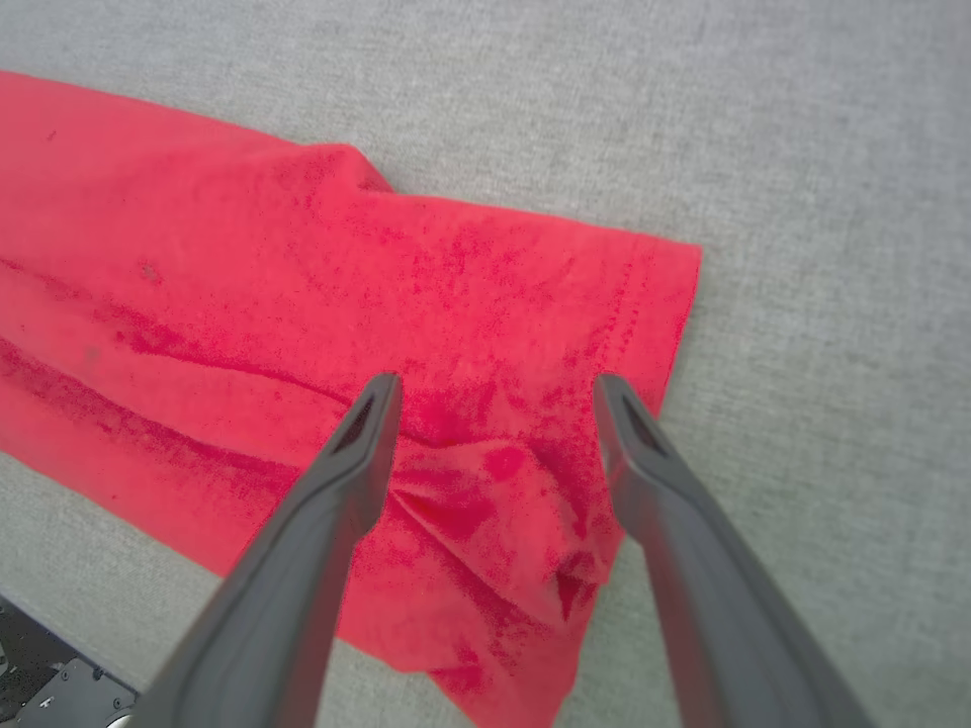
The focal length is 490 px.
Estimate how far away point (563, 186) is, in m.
0.15
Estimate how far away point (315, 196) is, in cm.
14.9
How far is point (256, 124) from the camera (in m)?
0.18
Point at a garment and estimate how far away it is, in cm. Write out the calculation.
Location: (251, 254)
Edges: (162, 541), (277, 138)
Size in the image = sqrt((277 - 162)^2 + (541 - 138)^2) = 419 px
Physical size ≈ 13.4 cm
Depth = focal length * physical size / size in the image = 490 * 13.4 / 419 = 15.7 cm
